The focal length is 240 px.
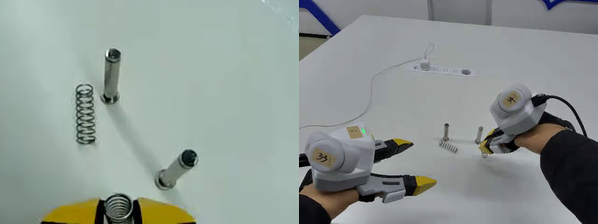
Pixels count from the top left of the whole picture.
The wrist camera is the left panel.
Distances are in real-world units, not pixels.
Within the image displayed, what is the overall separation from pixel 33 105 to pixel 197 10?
0.808 feet

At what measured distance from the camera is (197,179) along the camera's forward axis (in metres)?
0.191

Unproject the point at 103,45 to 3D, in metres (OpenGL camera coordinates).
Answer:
(-0.049, 0.071, -0.244)

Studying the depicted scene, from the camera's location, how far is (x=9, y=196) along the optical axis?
154 millimetres

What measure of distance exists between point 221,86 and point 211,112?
0.037 m

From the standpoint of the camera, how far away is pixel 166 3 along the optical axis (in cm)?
30.2

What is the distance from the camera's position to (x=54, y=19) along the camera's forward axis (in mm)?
252

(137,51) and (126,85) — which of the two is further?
(137,51)

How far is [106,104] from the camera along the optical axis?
210 millimetres

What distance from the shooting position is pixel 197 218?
0.175m

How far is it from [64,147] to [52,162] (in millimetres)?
17

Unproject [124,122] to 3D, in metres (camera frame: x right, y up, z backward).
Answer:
(-0.021, -0.009, -0.205)

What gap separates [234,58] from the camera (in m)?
0.270

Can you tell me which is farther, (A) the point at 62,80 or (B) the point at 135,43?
(B) the point at 135,43

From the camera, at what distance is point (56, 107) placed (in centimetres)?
19.9

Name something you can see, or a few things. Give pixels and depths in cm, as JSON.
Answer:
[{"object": "held spring", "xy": [117, 213], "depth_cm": 12.3}]

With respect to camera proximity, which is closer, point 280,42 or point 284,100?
point 284,100

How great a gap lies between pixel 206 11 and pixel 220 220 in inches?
10.43
